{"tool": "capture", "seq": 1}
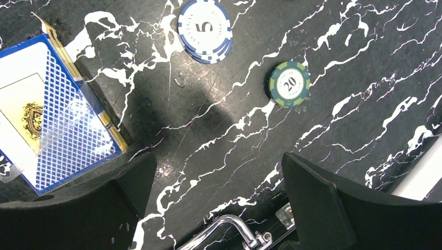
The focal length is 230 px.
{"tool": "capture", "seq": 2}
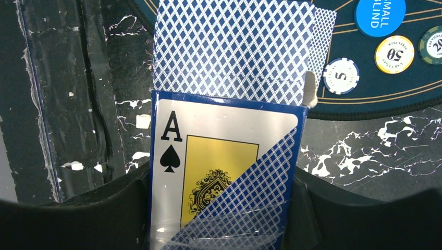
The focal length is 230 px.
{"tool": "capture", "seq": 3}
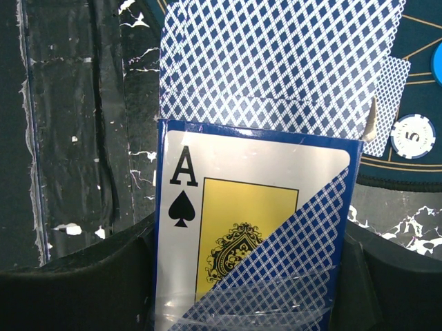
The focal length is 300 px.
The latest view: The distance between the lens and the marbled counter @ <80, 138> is 12 inches.
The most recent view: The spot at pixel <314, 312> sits 4 inches from the camera.
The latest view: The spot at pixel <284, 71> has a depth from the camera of 4 inches.
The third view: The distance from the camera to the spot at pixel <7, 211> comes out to 13 inches.
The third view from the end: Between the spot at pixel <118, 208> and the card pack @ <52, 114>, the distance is 4 inches.
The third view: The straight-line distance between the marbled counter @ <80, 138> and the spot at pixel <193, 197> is 10 inches.
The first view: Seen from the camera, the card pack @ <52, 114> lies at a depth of 6 inches.
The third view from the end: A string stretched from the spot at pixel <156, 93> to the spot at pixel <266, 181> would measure 5 inches.
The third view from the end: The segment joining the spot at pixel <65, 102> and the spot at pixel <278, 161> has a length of 7 inches.
